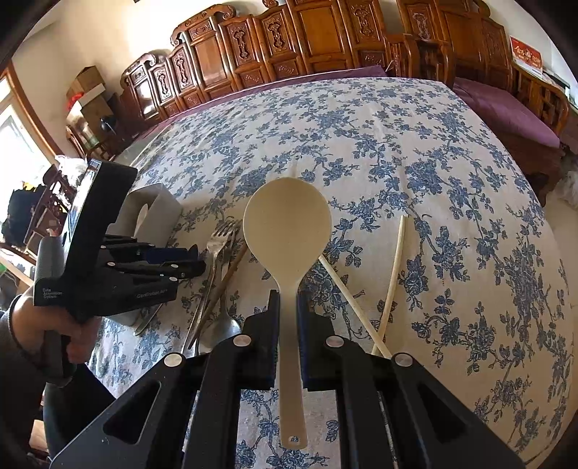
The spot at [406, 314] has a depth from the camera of 0.154 meters.
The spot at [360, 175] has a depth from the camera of 0.253 meters.
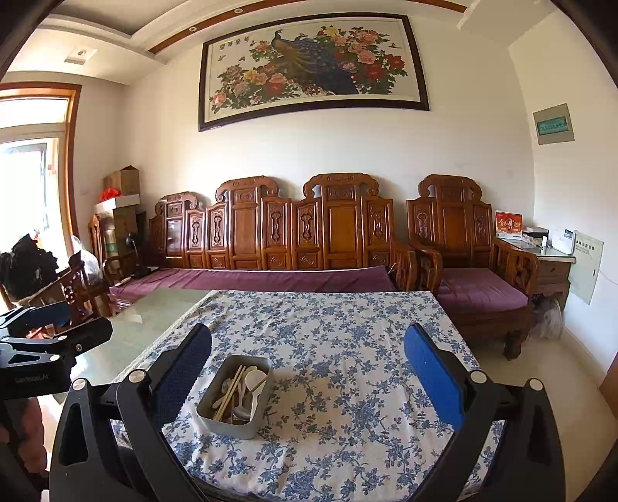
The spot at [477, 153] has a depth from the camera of 1.309 meters.
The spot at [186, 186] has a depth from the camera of 1.795 meters.
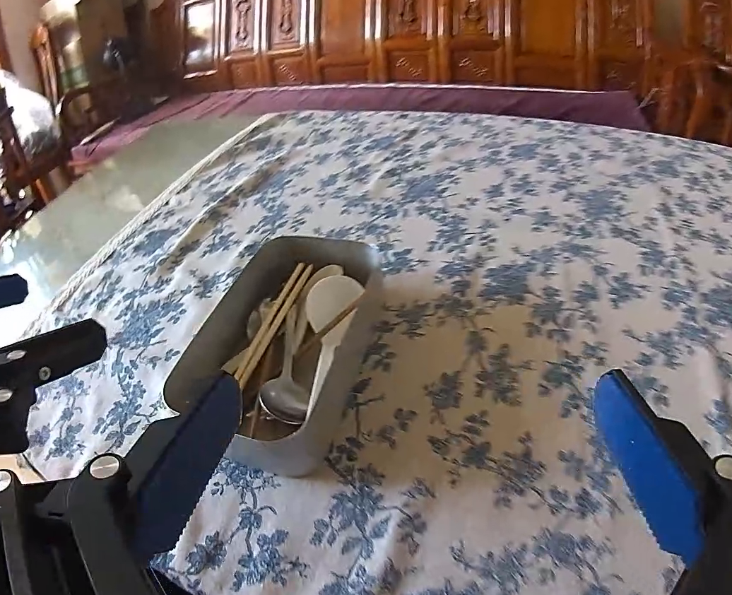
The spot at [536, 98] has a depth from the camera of 1.071 meters.
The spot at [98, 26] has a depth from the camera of 1.436 meters.
